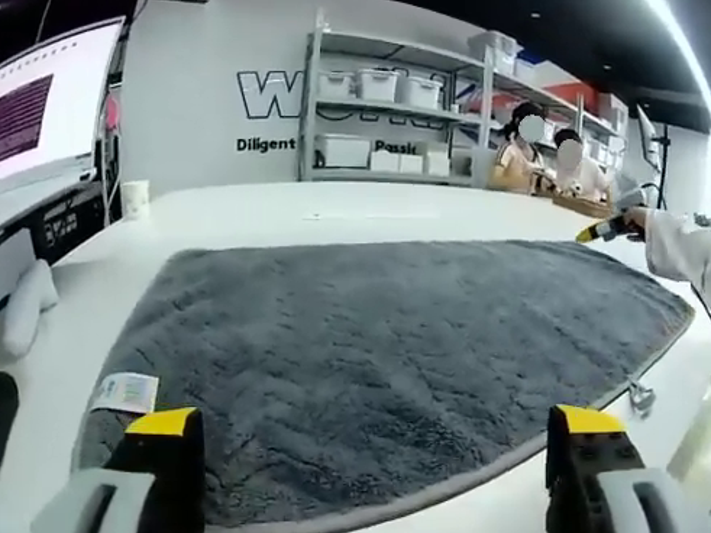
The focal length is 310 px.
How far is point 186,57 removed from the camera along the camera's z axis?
75.94 inches

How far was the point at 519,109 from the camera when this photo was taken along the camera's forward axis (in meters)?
1.51

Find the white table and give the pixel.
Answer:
[338,206]

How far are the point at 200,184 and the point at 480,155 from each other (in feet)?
7.54

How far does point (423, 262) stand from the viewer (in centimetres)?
35.5

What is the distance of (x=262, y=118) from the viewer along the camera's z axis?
2.41 meters

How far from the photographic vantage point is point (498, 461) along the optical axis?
0.371ft

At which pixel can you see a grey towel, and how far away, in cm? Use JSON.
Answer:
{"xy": [396, 365], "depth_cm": 18.3}

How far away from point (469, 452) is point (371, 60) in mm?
3090

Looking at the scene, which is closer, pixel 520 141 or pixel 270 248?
pixel 270 248

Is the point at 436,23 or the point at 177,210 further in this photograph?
the point at 436,23

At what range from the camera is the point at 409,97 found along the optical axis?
2135mm

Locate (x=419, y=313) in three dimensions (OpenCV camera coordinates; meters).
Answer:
(0.052, 0.039, 0.246)

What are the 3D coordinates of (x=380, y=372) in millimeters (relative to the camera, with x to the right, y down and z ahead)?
(14, 64, 177)

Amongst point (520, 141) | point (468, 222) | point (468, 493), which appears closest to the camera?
point (468, 493)

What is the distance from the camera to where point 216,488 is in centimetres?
9.5

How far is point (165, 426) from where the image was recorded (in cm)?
8.0

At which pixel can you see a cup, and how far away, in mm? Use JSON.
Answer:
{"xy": [135, 197], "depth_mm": 550}

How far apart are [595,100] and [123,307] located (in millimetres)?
5981

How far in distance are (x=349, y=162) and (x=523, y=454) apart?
2503 millimetres

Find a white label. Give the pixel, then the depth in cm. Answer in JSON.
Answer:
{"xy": [123, 391], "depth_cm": 13.0}

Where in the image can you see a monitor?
(34, 110)
